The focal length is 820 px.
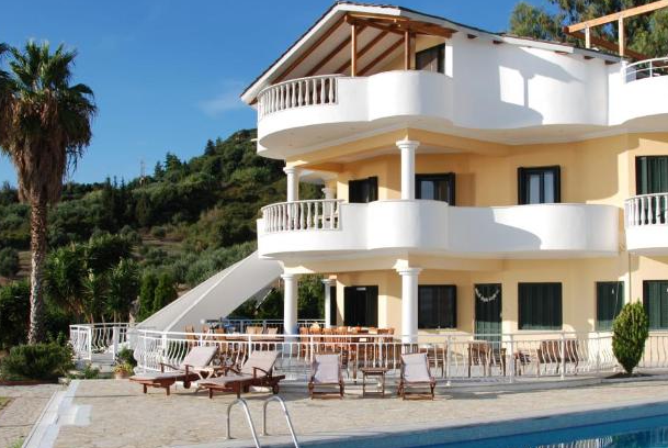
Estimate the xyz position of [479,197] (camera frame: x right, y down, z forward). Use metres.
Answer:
(4.23, -0.78, 23.69)

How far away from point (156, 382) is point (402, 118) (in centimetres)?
875

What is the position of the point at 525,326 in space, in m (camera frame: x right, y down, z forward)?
(5.46, 2.91, 23.00)

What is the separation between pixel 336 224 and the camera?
21445 mm

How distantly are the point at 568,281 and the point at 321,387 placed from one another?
9019 millimetres

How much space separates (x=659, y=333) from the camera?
2091 centimetres

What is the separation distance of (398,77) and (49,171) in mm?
13998

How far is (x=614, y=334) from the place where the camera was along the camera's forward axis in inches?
733

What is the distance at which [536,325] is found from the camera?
22.9 metres

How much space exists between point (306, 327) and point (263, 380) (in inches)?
418

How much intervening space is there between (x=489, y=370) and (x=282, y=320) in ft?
46.3

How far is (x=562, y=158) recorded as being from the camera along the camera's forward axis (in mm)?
23133

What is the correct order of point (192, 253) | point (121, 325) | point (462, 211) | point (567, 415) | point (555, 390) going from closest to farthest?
point (567, 415) < point (555, 390) < point (462, 211) < point (121, 325) < point (192, 253)

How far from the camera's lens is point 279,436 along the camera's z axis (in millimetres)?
11222

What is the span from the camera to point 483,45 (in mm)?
21946

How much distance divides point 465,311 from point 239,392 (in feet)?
34.4

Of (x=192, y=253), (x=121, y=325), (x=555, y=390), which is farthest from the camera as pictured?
(x=192, y=253)

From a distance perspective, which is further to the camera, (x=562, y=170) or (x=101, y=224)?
(x=101, y=224)

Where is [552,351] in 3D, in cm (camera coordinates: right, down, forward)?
(510, 299, 1883)

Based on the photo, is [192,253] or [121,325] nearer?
[121,325]

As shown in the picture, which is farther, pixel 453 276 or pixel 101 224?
pixel 101 224

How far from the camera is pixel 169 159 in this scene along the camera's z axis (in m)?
82.1

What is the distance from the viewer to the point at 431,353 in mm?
18302
